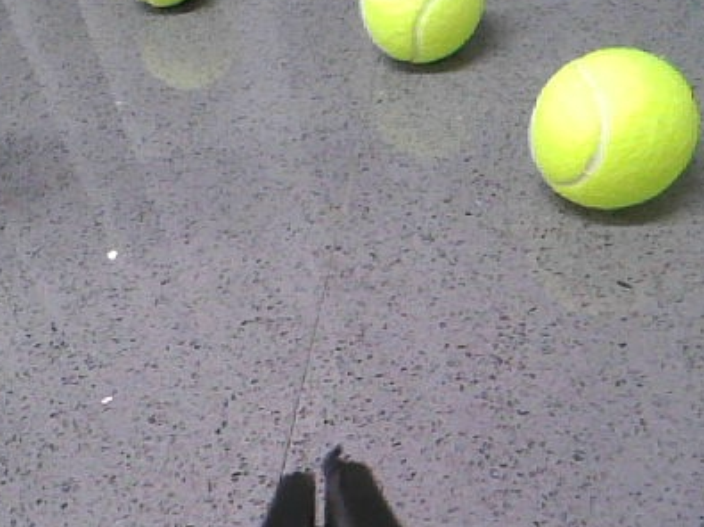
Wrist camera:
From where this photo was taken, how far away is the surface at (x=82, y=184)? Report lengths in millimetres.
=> 465
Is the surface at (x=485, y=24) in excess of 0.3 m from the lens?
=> Yes
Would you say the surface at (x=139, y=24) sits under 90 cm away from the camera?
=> Yes
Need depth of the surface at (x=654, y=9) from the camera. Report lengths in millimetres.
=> 524
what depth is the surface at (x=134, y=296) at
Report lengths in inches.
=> 15.4
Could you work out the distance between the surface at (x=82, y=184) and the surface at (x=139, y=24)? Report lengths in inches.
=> 7.2
